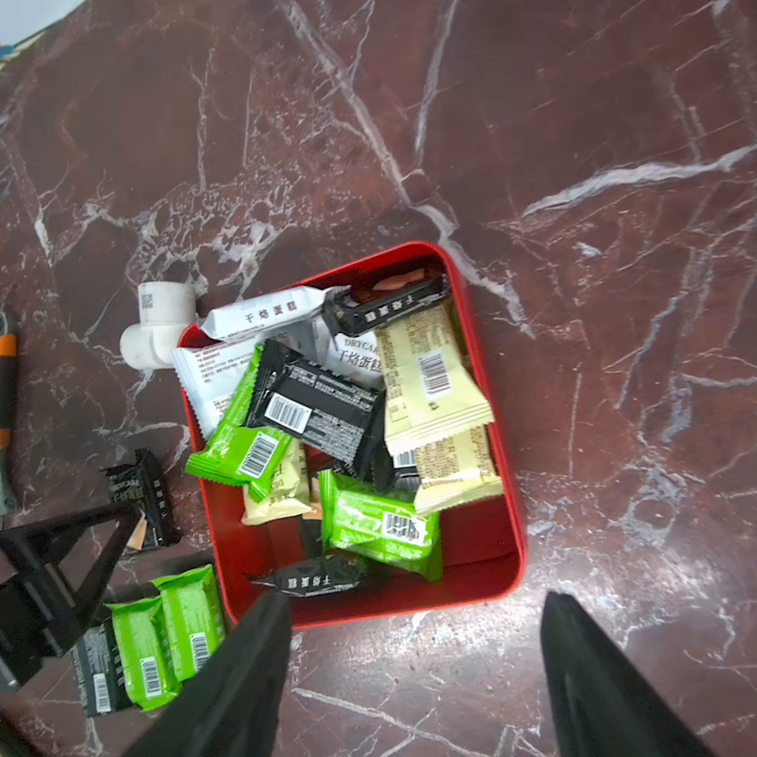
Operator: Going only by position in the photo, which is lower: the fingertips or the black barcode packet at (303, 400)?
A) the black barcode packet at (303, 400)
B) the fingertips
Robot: B
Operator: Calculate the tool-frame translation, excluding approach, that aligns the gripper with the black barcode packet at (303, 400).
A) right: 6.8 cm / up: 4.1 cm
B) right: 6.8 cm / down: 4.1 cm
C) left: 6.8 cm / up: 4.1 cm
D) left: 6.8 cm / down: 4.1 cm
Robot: D
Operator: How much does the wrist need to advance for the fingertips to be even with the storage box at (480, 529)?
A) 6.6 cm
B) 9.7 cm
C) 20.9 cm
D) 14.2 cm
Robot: D
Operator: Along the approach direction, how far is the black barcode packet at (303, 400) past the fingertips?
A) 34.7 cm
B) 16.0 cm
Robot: B
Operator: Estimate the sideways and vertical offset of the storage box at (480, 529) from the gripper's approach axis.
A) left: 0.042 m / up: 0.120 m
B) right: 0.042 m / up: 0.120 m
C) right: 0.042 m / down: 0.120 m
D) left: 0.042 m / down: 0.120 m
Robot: C
